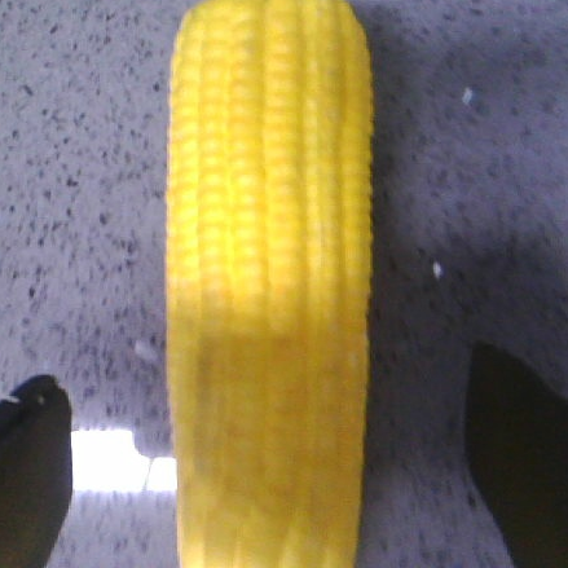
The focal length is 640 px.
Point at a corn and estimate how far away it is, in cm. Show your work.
Position in the image: (269, 230)
Endpoints: (167, 274), (369, 274)
Size in the image = 369 - 167 = 202 px
True size ~ 4.7 cm
Distance from the camera = focal length * true size / size in the image = 640 * 4.7 / 202 = 14.9 cm
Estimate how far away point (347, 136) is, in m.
0.147
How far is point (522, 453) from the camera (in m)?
0.096
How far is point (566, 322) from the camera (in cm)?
18.2
